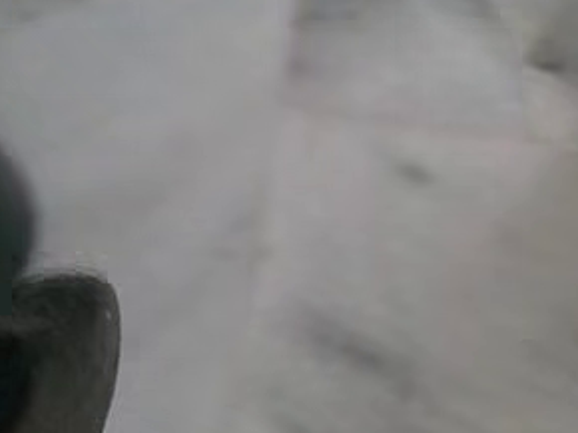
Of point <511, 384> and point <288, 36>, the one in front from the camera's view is point <511, 384>.
